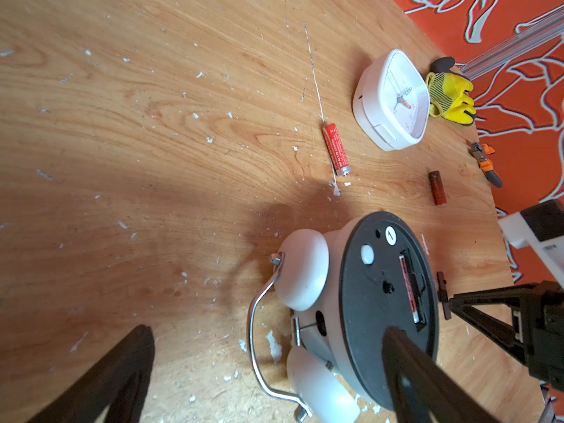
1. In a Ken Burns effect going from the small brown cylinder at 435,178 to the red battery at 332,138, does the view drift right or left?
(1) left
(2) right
(1) left
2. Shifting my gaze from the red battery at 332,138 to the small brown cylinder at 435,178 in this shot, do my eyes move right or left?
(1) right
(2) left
(1) right
